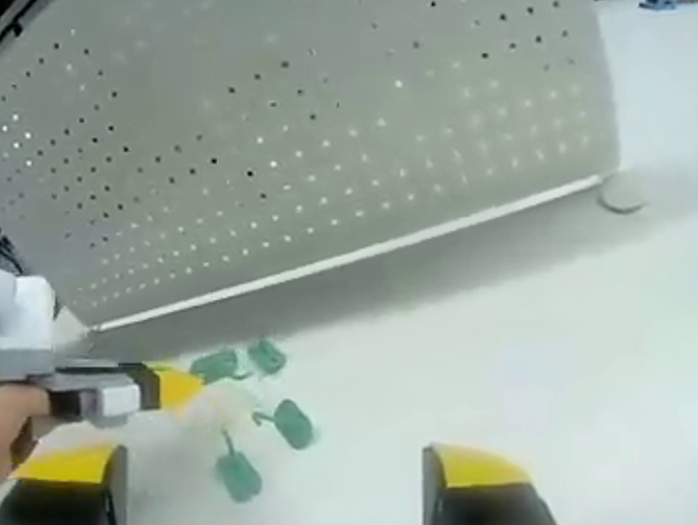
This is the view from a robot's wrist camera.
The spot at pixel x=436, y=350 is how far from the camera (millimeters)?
305
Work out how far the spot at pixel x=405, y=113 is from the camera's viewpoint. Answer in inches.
13.1
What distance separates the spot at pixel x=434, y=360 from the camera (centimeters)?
29.9
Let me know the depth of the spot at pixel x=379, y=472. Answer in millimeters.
244
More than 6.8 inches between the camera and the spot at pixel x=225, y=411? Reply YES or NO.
YES
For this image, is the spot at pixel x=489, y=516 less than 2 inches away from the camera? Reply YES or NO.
NO
